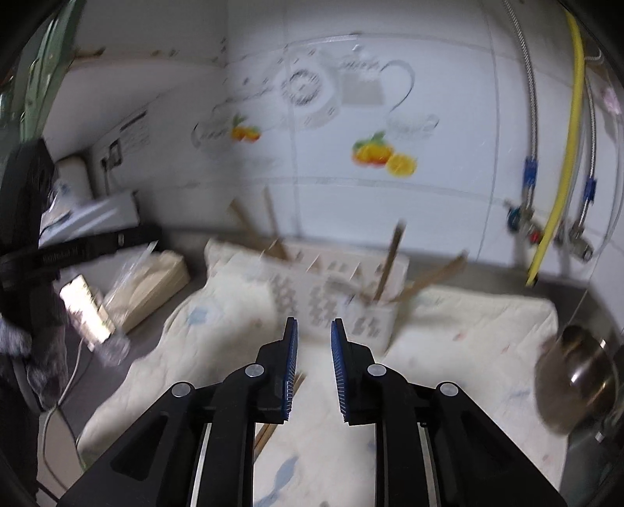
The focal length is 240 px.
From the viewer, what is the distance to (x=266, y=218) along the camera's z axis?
0.467 m

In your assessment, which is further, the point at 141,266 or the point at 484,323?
the point at 141,266

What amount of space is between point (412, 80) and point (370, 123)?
100mm

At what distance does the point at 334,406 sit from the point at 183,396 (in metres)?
0.270

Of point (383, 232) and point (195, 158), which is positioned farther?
point (195, 158)

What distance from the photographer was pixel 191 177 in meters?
0.475

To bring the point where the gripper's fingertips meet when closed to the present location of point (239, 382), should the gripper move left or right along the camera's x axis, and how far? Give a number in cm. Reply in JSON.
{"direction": "left", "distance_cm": 2.5}

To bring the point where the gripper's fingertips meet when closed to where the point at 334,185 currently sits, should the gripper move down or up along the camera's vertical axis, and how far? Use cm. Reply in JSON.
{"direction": "up", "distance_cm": 17.0}

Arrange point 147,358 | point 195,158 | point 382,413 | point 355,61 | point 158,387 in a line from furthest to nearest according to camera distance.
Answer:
point 195,158 → point 147,358 → point 158,387 → point 355,61 → point 382,413

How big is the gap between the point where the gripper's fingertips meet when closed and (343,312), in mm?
192

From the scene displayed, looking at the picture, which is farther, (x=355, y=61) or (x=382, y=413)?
(x=355, y=61)

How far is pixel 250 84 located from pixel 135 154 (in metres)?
0.441

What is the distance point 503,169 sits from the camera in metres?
0.261

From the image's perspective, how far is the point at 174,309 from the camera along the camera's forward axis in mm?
475

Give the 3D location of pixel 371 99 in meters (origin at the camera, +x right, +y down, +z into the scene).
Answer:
(0.090, -0.248, 0.288)

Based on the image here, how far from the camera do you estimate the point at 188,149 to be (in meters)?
0.439

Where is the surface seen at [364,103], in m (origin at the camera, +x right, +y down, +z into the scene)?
(0.080, -0.244, 0.295)

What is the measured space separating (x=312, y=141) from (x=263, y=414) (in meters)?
0.383

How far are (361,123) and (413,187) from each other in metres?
0.128

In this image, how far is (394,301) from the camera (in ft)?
0.938

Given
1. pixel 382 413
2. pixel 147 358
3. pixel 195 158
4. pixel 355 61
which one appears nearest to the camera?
pixel 382 413

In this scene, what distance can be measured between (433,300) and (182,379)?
440 millimetres

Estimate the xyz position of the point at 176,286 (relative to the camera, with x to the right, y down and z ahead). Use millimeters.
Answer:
(-331, 51, 521)

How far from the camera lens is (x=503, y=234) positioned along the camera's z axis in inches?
12.16

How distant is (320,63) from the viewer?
0.277 metres

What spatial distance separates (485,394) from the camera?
9.75 inches

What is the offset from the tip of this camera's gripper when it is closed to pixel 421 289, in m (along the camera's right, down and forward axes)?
(0.116, -0.011, 0.108)
